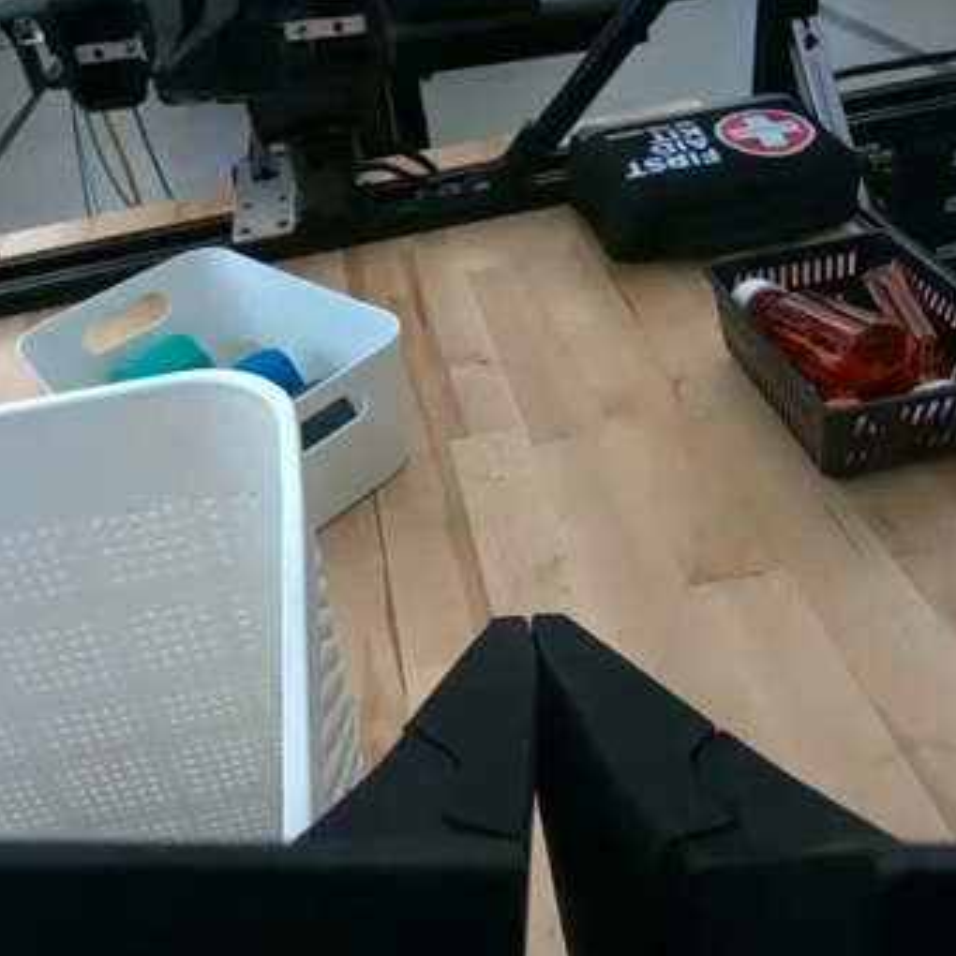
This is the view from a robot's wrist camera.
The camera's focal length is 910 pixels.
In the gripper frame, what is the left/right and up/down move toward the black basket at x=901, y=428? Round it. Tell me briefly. Move the gripper 20 cm right and 6 cm down.
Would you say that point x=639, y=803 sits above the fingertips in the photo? No.
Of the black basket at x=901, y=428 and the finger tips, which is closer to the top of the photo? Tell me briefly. The black basket at x=901, y=428 is nearer the top of the photo than the finger tips.
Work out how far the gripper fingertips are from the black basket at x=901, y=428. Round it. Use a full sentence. The separation between the fingertips and the black basket at x=901, y=428 measures 38 cm.
